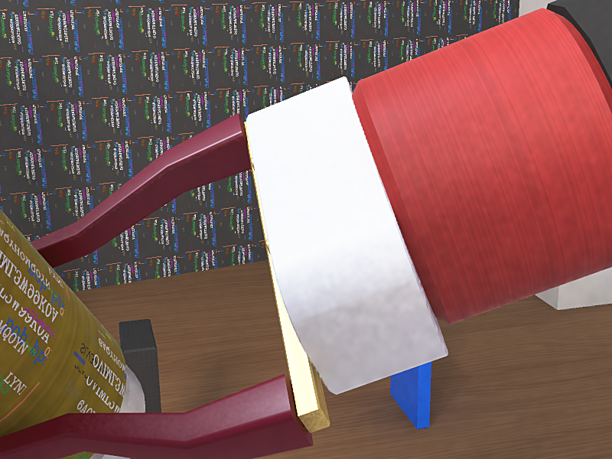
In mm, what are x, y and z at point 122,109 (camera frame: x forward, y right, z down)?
(3255, -702, -459)

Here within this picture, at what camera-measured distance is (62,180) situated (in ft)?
10.573

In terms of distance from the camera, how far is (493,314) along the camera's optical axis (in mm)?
3078

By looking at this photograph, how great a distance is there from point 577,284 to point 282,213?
304.8cm

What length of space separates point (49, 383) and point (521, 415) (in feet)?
7.517

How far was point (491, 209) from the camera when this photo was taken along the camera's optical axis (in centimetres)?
20.1

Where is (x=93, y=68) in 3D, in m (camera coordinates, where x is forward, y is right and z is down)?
(3.169, -0.792, -0.601)

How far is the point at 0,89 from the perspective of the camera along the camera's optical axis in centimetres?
304.5

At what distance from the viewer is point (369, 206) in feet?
0.679

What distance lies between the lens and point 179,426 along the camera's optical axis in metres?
0.205

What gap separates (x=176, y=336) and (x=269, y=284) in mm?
587

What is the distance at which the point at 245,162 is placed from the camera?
0.280m

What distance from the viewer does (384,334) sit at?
0.671ft

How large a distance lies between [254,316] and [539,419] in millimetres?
1134

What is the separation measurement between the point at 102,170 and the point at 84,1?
2.063 feet

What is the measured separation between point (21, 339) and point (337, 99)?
10.8cm

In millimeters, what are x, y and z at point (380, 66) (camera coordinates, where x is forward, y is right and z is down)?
(3701, 325, -711)

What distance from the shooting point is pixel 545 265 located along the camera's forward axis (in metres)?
0.211
